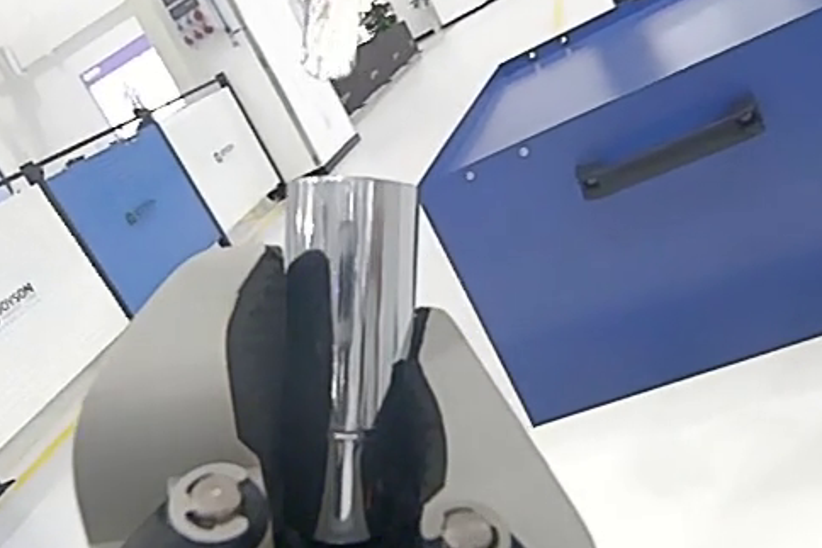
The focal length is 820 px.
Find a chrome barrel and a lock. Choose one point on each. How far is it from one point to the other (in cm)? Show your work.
Chrome barrel: at (354, 375), depth: about 10.9 cm
Lock: at (354, 240), depth: about 11.6 cm
Gap in the image plane: about 1.9 cm
Depth gap = 11.6 - 10.9 = 0.7 cm
Straight-line distance = sqrt(gap in the image plane^2 + depth gap^2) = sqrt(1.9^2 + 0.7^2) = 2.0 cm
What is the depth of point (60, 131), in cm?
674.3
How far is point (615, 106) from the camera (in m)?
0.636
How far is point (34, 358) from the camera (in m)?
4.037
